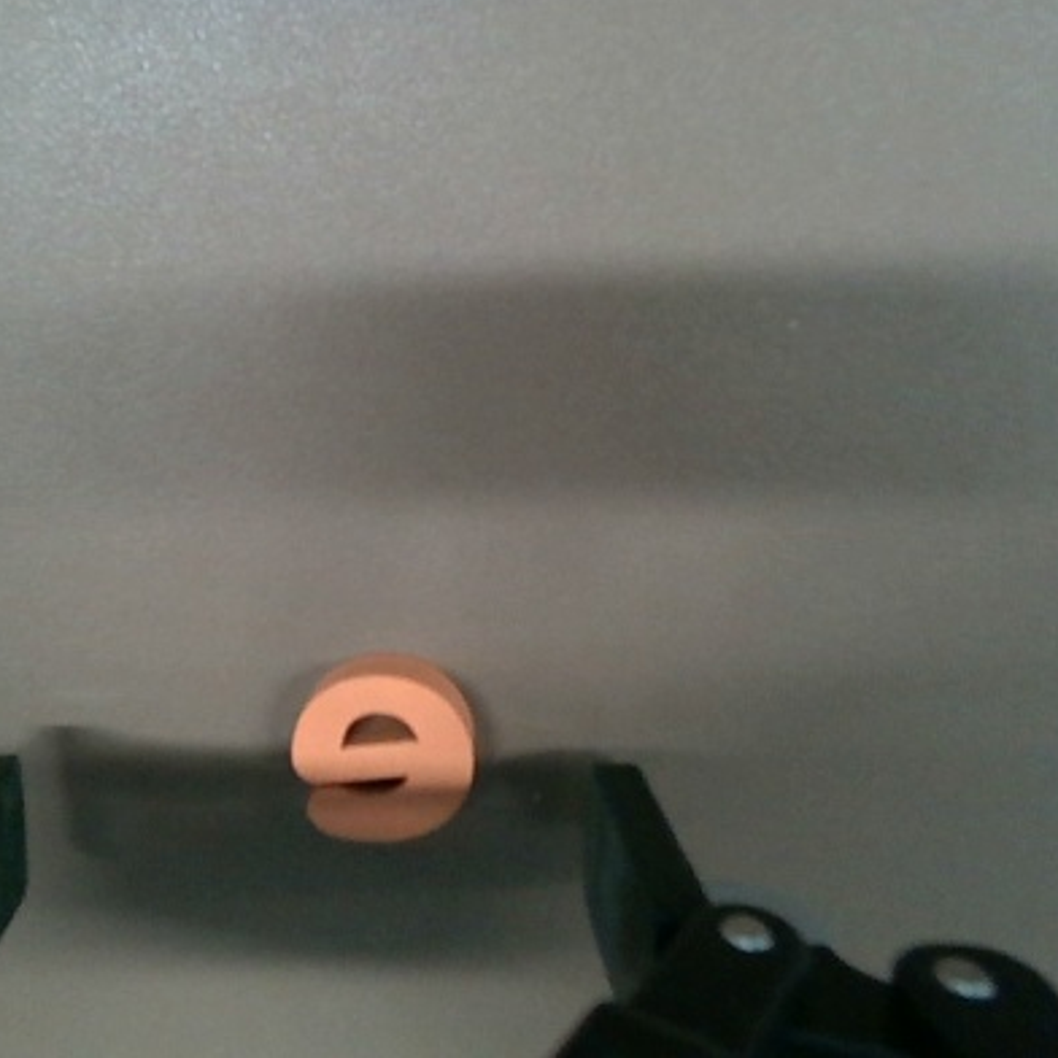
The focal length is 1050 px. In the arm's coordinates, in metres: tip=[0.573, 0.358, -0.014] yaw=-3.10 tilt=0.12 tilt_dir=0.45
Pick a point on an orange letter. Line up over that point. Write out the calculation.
Orange letter: at (384, 746)
Going straight down, the gripper lands at: (313, 794)
Offset right in the picture ≈ 0.013 m
Offset up in the picture ≈ 0.016 m
Picture right, in the arm's axes = (cos(yaw), sin(yaw)) = (cos(-3.10), sin(-3.10)) = (-0.999, -0.042)
Picture up, in the arm's axes = (-sin(yaw), cos(yaw)) = (0.042, -0.999)
Move = offset right × picture right + offset up × picture up = 0.013 × (-0.999, -0.042) + 0.016 × (0.042, -0.999) = (-0.012, -0.017) m
New position = tip + move = (0.573, 0.358) + (-0.012, -0.017) = (0.561, 0.341) m
Distance to move = √((-0.012)² + (-0.017)²) = 0.021 m
Already lined up (within 0.02 m)? 0.021 ≥ 0.02, so no
